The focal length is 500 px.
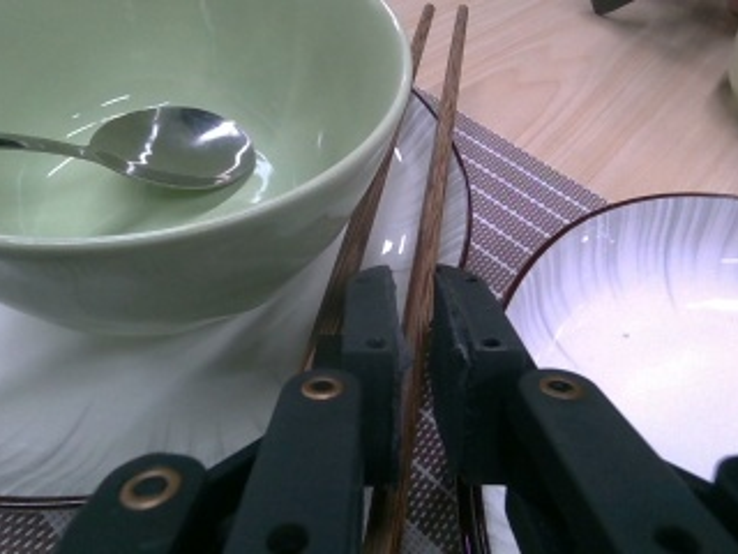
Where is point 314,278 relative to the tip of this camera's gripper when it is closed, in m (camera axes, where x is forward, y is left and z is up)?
(0.050, 0.026, 0.007)

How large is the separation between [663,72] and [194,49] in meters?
0.261

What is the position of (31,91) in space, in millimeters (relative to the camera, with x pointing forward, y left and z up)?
(139, 95, 52)

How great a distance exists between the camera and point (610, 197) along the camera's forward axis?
211 mm

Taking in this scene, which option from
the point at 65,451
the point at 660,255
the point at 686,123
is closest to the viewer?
the point at 65,451

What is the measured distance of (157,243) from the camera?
6.6 centimetres

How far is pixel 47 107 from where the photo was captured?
14.0 centimetres

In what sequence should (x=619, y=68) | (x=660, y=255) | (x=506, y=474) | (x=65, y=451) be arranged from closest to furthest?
(x=506, y=474), (x=65, y=451), (x=660, y=255), (x=619, y=68)

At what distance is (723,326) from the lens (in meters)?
0.156

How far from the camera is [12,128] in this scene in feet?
0.441

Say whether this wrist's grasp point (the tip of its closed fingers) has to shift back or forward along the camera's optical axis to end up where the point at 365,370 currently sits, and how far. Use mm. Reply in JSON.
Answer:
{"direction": "back", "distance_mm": 36}

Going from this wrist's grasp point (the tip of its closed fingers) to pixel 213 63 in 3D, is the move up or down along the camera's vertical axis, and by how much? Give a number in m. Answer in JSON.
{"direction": "up", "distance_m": 0.076}

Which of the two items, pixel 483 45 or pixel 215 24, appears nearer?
pixel 215 24

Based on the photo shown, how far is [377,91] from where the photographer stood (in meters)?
0.113

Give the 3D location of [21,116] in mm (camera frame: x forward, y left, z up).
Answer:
(136, 96, 44)

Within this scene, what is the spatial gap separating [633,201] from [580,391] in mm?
98

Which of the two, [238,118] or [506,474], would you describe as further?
[238,118]

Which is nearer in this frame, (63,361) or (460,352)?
(460,352)

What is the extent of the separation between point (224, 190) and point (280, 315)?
49 millimetres

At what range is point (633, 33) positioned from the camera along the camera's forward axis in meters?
0.310

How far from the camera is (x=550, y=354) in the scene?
5.17 inches

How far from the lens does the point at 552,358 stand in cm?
13.1

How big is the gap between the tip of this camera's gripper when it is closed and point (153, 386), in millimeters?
75

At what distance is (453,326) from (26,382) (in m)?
0.117

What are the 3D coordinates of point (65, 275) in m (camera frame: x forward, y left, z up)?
(0.066, 0.041, 0.000)
